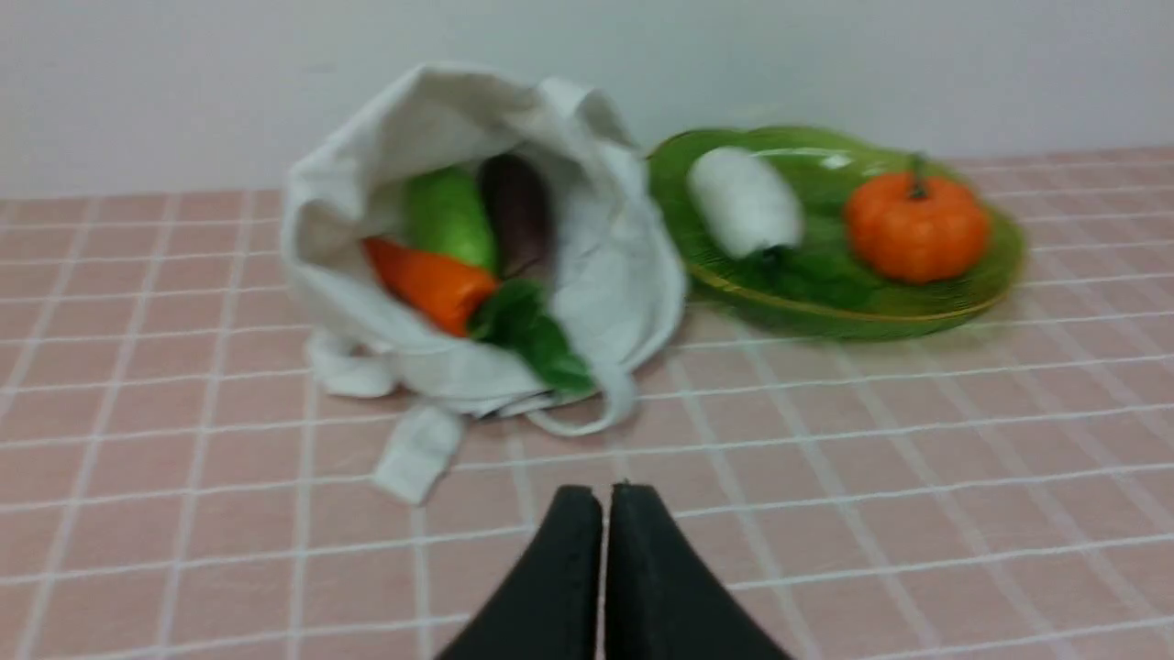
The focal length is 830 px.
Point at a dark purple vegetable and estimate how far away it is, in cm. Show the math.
Location: (515, 193)
Edge pixels: (491, 226), (552, 210)
Size in pixels = √((552 - 491)² + (226 - 210)²) = 63 px
Physical size ≈ 3.6 cm
Distance = focal length × physical size / size in pixels = 830 × 3.6 / 63 = 47.4 cm
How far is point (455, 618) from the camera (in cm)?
32.4
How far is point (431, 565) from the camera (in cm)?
34.3
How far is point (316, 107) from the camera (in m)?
0.540
